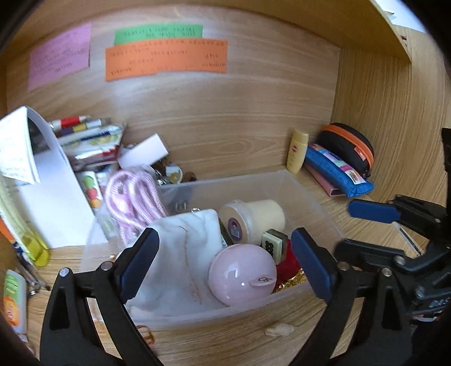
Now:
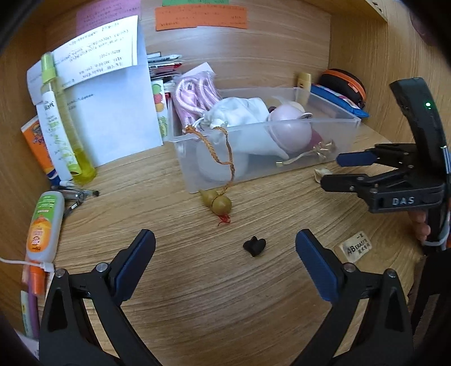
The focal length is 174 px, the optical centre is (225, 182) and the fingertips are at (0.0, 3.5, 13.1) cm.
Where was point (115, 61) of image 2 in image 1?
[22, 171]
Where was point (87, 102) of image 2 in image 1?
[28, 189]
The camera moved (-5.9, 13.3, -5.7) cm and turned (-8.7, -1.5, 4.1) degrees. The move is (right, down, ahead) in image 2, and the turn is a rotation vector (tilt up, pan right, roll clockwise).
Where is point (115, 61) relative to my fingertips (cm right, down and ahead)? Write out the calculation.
Same point in image 1: (22, 171)
Lens distortion: too large to triangulate
Estimated depth ≈ 13.3 cm
Right of the camera ≈ -12.8 cm
Down from the camera ≈ -14.0 cm
Offset = (right, down, depth) - fingertips = (-12.8, -14.0, 13.3) - (0.0, 3.5, 13.1) = (-12.8, -17.5, 0.2) cm
Between the fingers? no
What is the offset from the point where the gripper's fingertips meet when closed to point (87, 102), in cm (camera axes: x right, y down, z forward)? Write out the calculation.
Same point in image 1: (28, 189)
Lens distortion: too large to triangulate
Estimated depth ≈ 17.8 cm
Right of the camera ≈ -20.8 cm
Down from the camera ≈ -11.9 cm
Offset = (right, down, depth) - fingertips = (-20.8, -11.9, 17.8) - (0.0, 3.5, 13.1) = (-20.8, -15.4, 4.7) cm
Between the fingers? no
